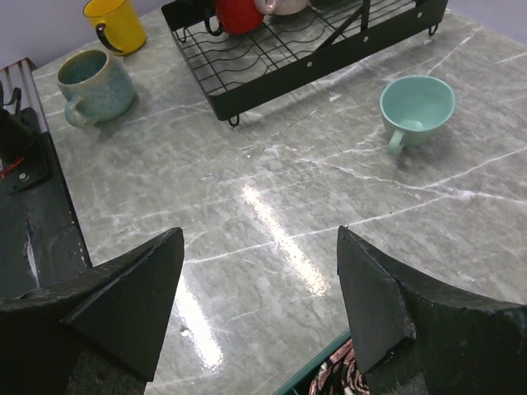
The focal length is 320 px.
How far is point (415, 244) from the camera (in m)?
0.364
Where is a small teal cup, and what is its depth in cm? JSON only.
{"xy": [416, 107], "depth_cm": 43.2}
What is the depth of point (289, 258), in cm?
38.0
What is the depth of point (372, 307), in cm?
9.5
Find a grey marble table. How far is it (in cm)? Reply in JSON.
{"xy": [272, 206], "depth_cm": 42.0}
